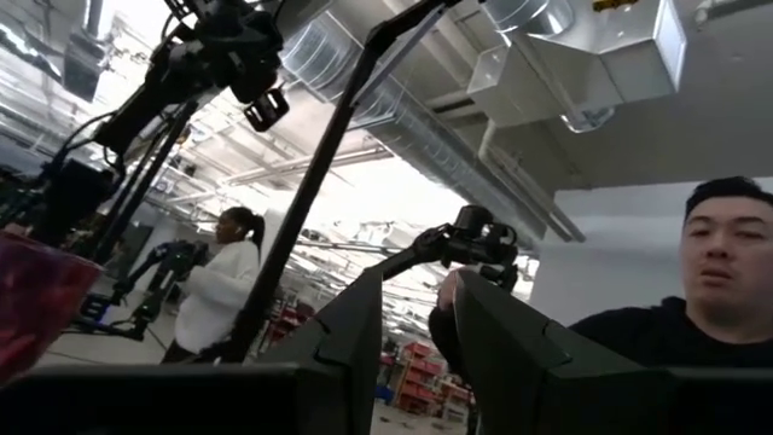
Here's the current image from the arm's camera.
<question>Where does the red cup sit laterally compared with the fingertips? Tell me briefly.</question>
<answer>Close to 24.5 centimeters to the left.</answer>
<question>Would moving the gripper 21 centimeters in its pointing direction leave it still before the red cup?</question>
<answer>Nope.</answer>
